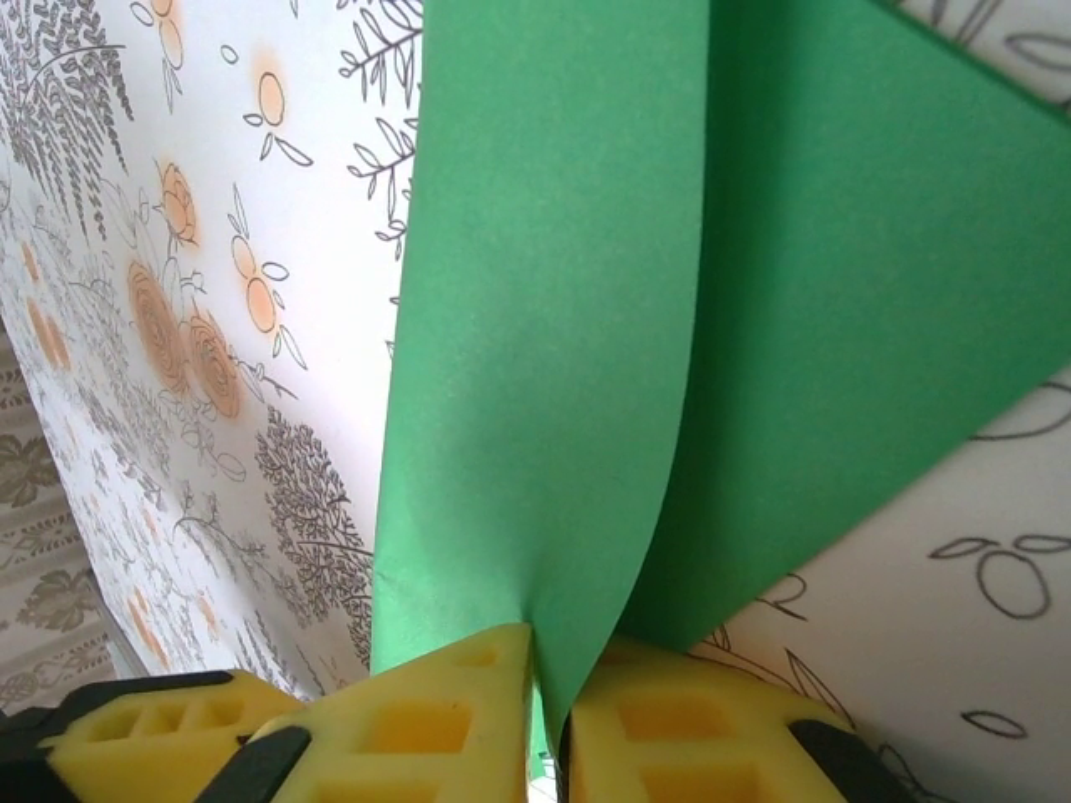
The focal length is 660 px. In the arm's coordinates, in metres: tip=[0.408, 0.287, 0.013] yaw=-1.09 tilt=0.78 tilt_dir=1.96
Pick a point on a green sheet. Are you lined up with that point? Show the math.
Green sheet: at (876, 208)
Spot straight below the gripper: (558, 642)
Gap right in the image ≈ 0.034 m
Gap up in the image ≈ 0.062 m
Image right, in the arm's axes = (cos(yaw), sin(yaw)) = (cos(-1.09), sin(-1.09)) = (0.462, -0.887)
Image up, in the arm's axes = (-sin(yaw), cos(yaw)) = (0.887, 0.462)
Move = gap right × image right + gap up × image up = 0.034 × (0.462, -0.887) + 0.062 × (0.887, 0.462) = (0.071, -0.002) m
Goal = tip + move = (0.408, 0.287) + (0.071, -0.002) = (0.479, 0.285) m
Distance to move = √(0.071² + (-0.002)²) = 0.071 m
Lined up (within 0.02 m)? 0.071 ≥ 0.02, so no
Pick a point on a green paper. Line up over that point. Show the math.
Green paper: at (556, 218)
Spot straight below the gripper: (558, 642)
Gap right in the image ≈ 0.002 m
Gap up in the image ≈ 0.060 m
Image right, in the arm's axes = (cos(yaw), sin(yaw)) = (cos(-1.09), sin(-1.09)) = (0.462, -0.887)
Image up, in the arm's axes = (-sin(yaw), cos(yaw)) = (0.887, 0.462)
Move = gap right × image right + gap up × image up = 0.002 × (0.462, -0.887) + 0.060 × (0.887, 0.462) = (0.054, 0.026) m
Goal = tip + move = (0.408, 0.287) + (0.054, 0.026) = (0.462, 0.313) m
Distance to move = √(0.054² + 0.026²) = 0.060 m
Lined up before the move (within 0.02 m)? 0.060 ≥ 0.02, so no
